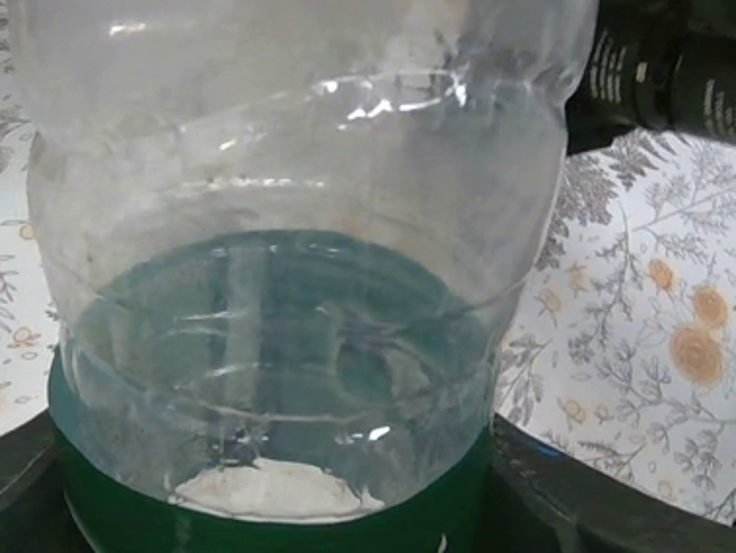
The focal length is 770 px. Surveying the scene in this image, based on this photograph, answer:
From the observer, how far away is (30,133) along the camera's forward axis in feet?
1.296

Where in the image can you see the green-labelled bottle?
[261, 308]

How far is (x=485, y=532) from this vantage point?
0.327 feet

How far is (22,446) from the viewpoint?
0.317 ft

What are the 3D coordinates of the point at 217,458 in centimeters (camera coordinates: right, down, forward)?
(-1.7, 2.0, 8.3)

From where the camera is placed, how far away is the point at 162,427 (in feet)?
0.274

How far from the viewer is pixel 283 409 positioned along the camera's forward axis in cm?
8.4

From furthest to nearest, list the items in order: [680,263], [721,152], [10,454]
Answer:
1. [721,152]
2. [680,263]
3. [10,454]

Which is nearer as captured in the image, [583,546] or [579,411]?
[583,546]

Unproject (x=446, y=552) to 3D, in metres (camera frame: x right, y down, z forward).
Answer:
(0.009, 0.034, 0.093)

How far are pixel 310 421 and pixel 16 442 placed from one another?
0.142 feet

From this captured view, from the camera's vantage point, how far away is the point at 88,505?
87mm

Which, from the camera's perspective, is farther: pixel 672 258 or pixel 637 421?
pixel 672 258

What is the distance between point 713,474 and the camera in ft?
1.541

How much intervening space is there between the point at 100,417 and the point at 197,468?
0.014 metres

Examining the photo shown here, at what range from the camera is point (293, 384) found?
8.4cm

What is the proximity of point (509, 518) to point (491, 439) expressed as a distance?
0.051 ft

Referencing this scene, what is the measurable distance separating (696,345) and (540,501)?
0.464 m
